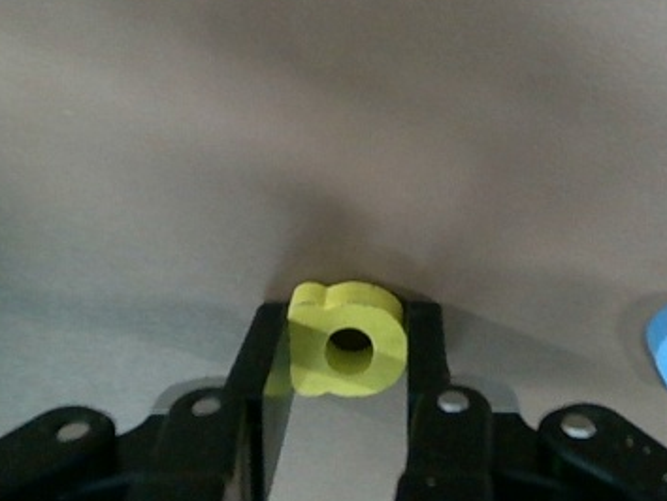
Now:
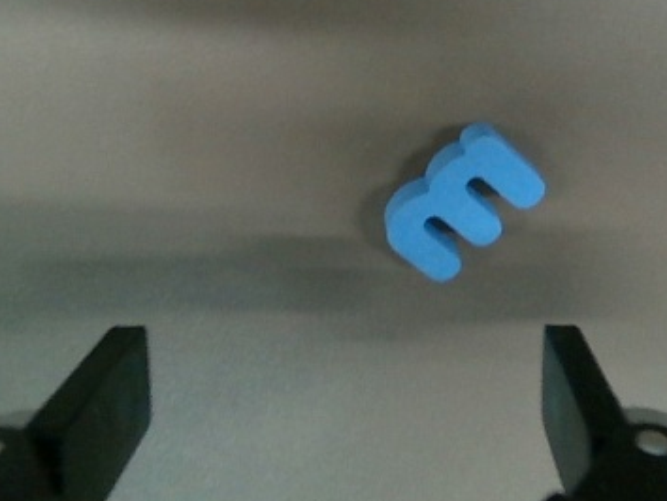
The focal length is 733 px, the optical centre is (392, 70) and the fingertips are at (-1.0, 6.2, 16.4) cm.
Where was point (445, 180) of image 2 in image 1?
out of view
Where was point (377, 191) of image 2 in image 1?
[655, 294]
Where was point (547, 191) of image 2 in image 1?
out of view
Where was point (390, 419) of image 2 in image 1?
out of view
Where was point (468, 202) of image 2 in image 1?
out of view
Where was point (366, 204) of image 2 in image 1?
[635, 303]
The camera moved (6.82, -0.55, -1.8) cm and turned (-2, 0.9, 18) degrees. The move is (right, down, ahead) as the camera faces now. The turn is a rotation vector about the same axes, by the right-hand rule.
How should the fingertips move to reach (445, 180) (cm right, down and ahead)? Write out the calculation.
Same point in image 1: out of view, so can't triangulate
Estimated depth ~ 16.8 cm
Right of the camera = (x - centre x) * depth / focal length = (445 - 392) * 16.8 / 733 = 1.2 cm
Down from the camera = (y - centre y) * depth / focal length = (180 - 70) * 16.8 / 733 = 2.5 cm
From the fingertips = (right, down, depth) - fingertips = (1.2, 2.5, 16.8) - (-1.0, 6.2, 16.4) = (2.2, -3.7, 0.4) cm
Would the fingertips close on that exact spot? no
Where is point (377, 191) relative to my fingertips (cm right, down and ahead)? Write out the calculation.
Same point in image 1: (655, 294)
Lens distortion: small
Corrected for the turn = (655, 294) rotated by (2, -0.9, -18) degrees = (692, 177)
Disparity in x = 692 - 377 = 315 px
Pixels from centre = 692 - 392 = 300 px
Depth = (focal length * move right - pixels from centre * move ahead) / disparity = (733 * 6.82 - 300 * (-1.8)) / 315 = (4999.06 - (-540)) / 315 = 5539.06 / 315 = 17.6 cm
Right of the camera = (x - centre x) * depth / focal length = (377 - 392) * 17.6 / 733 = -0.4 cm
Down from the camera = (y - centre y) * depth / focal length = (191 - 70) * 17.6 / 733 = 2.9 cm
From the fingertips = (right, down, depth) - fingertips = (-0.4, 2.9, 17.6) - (-1.0, 6.2, 16.4) = (0.6, -3.3, 1.2) cm
Would the fingertips close on that exact spot? no
